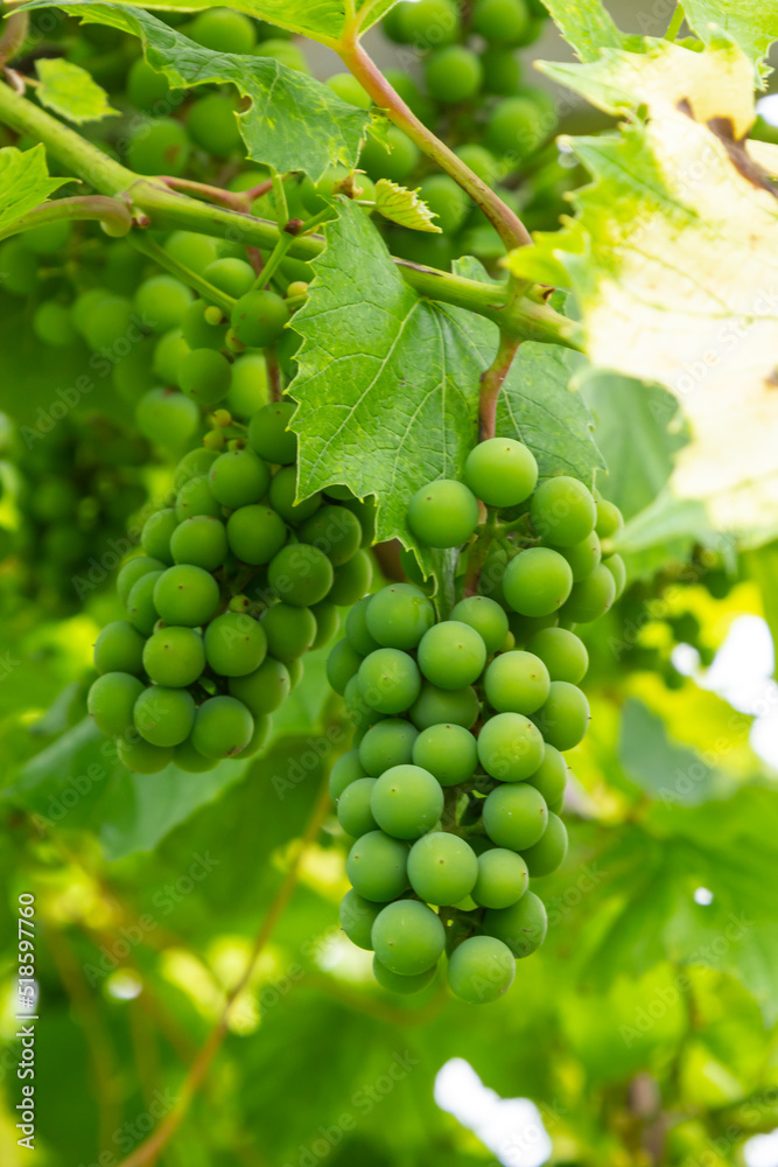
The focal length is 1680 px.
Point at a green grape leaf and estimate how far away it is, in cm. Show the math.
Pixel: (412, 382)
Edge pixels: (303, 308), (590, 480)
Size in the image = √((590 - 303)² + (480 - 308)²) = 335 px
True size ≈ 7.7 cm
Depth = focal length × true size / size in the image = 1680 × 7.7 / 335 = 38.6 cm
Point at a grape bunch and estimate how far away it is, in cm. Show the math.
Pixel: (468, 727)
Edge pixels: (416, 989), (524, 447)
Size in the image = √((524 - 416)² + (989 - 447)²) = 553 px
True size ≈ 12.0 cm
Depth = focal length × true size / size in the image = 1680 × 12.0 / 553 = 36.5 cm
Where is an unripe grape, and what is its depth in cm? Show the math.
Pixel: (481, 970)
Edge pixels: (460, 999), (502, 942)
Size in the image = √((502 - 460)² + (999 - 942)²) = 71 px
True size ≈ 1.5 cm
Depth = focal length × true size / size in the image = 1680 × 1.5 / 71 = 35.5 cm
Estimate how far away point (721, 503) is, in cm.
27.2
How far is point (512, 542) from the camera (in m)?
0.39
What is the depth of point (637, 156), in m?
0.33
